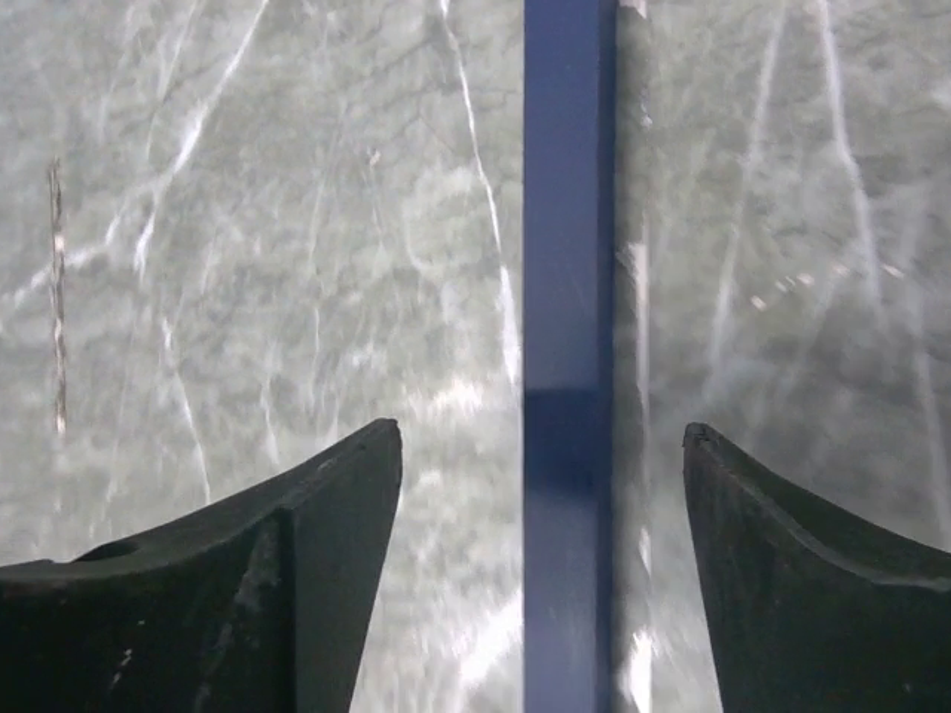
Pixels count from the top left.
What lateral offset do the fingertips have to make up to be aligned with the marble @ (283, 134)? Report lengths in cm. Left by 8.7 cm
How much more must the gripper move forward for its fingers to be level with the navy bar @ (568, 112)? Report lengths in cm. Approx. 7.7 cm
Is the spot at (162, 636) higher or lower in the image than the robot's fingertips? Lower
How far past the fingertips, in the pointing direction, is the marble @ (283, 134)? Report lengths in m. Approx. 0.107 m
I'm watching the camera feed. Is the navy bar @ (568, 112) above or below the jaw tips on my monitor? Above
